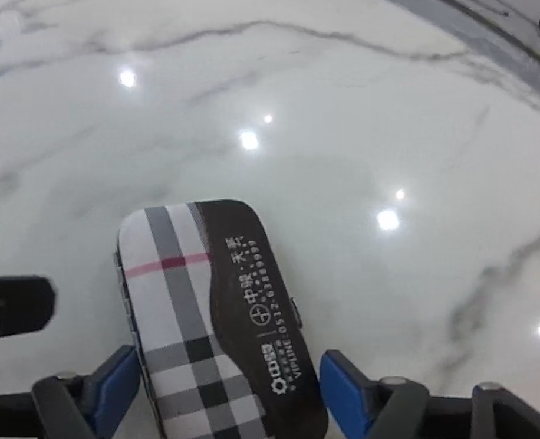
Question: Pick the nearer of the plaid case seen at (x=215, y=329) and the marble tabletop seen at (x=298, y=105). Answer in JSON.
Answer: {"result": "plaid case"}

Question: Is the separation between point (x=283, y=356) and the camera under 55 millimeters? Answer in JSON.
Answer: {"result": false}

Question: Estimate the camera's range to point (x=430, y=112). I need it in mm. Answer in JSON.
Answer: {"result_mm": 251}

